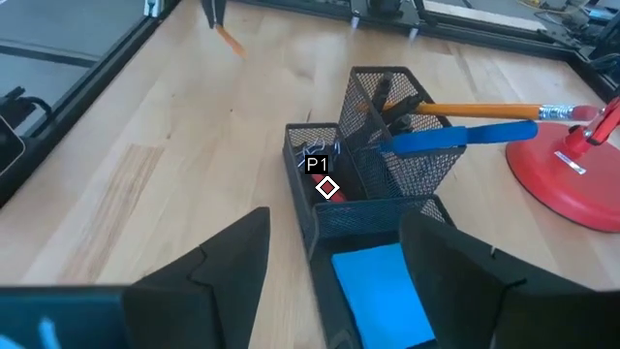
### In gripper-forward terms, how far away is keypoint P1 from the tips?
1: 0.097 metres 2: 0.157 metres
2

